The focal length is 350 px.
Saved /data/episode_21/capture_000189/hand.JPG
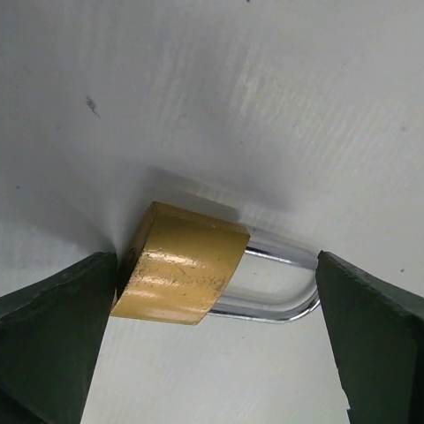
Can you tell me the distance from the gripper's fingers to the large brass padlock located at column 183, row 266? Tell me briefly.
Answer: Roughly 1.7 centimeters.
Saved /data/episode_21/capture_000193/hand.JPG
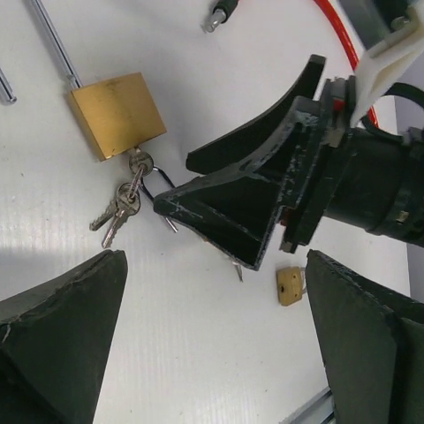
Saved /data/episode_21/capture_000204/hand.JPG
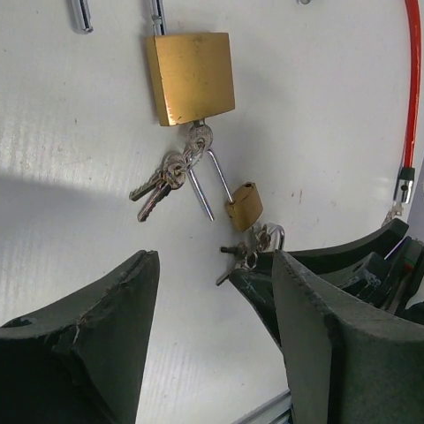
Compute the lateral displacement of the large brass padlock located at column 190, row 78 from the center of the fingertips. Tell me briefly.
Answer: Estimate: 1.4 centimeters to the left.
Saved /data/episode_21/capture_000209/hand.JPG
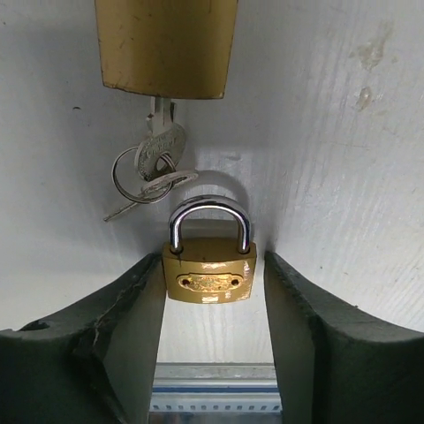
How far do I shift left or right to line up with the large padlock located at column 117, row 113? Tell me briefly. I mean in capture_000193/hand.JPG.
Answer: Approximately 6.3 centimeters to the left.
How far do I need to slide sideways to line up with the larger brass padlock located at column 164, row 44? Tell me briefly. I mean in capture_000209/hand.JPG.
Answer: About 1.1 centimeters to the left.
